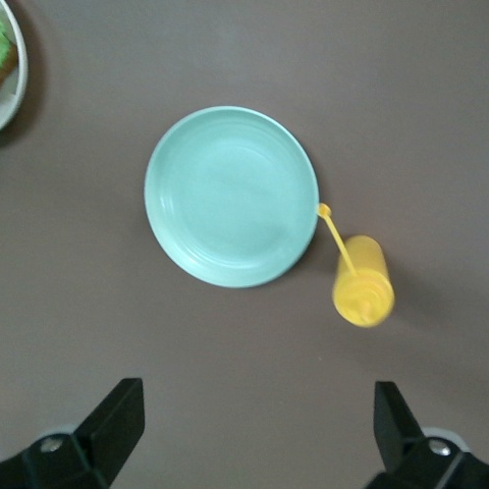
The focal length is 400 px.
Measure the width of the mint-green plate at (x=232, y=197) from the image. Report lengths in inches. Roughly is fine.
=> 8 in.
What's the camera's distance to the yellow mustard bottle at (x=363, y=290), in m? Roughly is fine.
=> 0.31 m.
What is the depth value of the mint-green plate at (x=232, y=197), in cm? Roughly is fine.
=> 45 cm.
